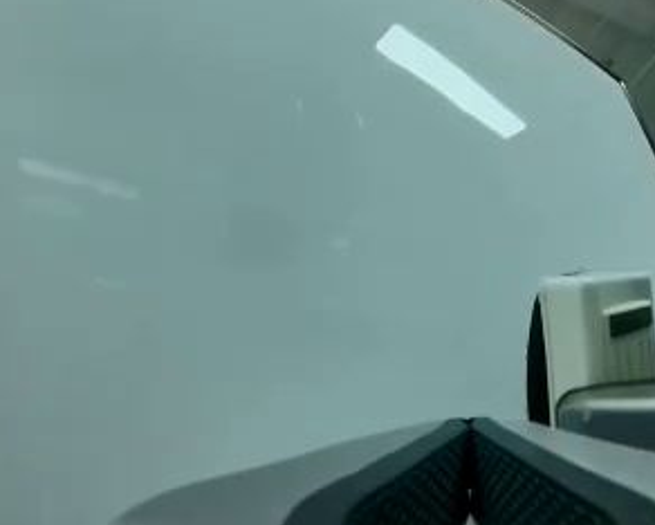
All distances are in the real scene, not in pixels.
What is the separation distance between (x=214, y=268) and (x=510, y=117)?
0.277 m

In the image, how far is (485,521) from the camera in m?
0.082

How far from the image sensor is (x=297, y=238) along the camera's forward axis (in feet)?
0.586

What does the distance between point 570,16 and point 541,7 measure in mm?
241

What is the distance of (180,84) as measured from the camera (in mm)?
192

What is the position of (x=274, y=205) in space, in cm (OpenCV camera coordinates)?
(-2.8, -2.9, 18.2)

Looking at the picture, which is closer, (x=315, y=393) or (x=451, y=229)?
(x=315, y=393)

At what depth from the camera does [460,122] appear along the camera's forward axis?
0.798 ft

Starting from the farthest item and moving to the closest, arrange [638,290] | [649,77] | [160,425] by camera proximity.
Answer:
[649,77], [160,425], [638,290]

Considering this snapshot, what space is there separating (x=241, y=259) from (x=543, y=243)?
210 millimetres

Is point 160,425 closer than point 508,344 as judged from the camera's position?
Yes

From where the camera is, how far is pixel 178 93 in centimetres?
18.9

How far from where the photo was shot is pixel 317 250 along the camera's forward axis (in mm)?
179

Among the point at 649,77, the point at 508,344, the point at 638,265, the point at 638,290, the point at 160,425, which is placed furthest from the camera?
the point at 649,77

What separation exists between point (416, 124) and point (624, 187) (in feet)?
0.965

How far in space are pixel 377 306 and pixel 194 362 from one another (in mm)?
90

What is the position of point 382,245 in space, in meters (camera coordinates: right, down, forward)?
(0.030, -0.009, 0.188)

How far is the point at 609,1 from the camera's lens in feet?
4.618

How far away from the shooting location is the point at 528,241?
0.217m

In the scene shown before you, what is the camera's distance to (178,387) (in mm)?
144

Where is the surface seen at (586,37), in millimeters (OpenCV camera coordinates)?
(1789, -1724, 1686)

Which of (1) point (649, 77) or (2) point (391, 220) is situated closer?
(2) point (391, 220)

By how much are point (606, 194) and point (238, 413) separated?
0.382 meters
